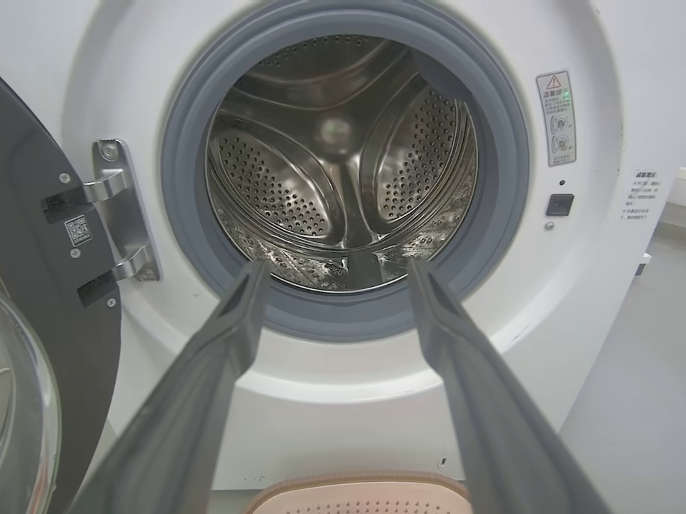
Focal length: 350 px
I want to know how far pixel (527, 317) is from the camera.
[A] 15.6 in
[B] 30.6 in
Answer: [A]
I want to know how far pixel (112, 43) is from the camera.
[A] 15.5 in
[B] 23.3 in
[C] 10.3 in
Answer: [C]
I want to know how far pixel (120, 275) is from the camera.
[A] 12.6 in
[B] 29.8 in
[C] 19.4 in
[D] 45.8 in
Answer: [A]
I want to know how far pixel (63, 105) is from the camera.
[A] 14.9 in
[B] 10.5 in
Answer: [B]
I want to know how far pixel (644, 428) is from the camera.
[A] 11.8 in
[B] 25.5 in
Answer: [B]
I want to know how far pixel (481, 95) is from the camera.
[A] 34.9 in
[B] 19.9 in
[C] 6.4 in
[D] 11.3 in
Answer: [D]
